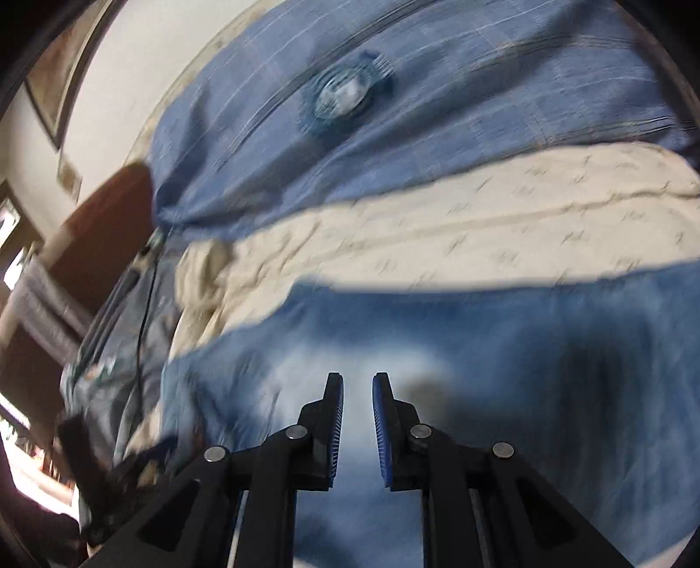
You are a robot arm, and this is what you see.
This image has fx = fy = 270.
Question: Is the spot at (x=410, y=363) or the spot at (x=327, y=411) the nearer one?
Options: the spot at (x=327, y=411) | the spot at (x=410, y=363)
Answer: the spot at (x=327, y=411)

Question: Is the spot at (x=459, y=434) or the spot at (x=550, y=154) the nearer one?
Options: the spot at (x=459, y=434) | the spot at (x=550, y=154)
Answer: the spot at (x=459, y=434)

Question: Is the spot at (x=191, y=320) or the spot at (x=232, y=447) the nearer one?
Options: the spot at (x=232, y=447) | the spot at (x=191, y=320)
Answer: the spot at (x=232, y=447)

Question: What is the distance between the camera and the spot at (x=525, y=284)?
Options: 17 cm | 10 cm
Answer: 17 cm

